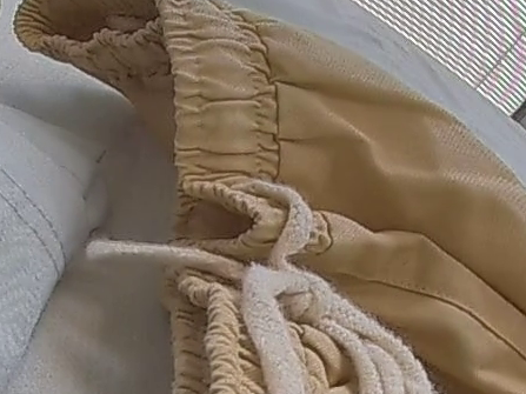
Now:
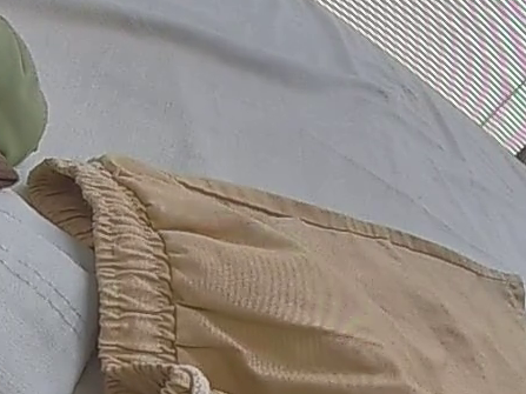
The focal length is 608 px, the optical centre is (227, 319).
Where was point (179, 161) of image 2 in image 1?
hidden
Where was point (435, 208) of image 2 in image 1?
hidden
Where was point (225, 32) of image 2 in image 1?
out of view
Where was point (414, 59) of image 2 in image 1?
[398, 22]
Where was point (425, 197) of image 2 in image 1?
hidden
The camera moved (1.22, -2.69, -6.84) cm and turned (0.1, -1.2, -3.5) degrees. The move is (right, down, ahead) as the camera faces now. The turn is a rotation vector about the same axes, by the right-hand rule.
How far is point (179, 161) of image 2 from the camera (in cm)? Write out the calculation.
Match in image 1: hidden, so can't triangulate
Depth by eye ≈ 35.2 cm
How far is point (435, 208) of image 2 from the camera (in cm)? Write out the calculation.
Match in image 1: hidden, so can't triangulate
Depth by eye ≈ 58.1 cm
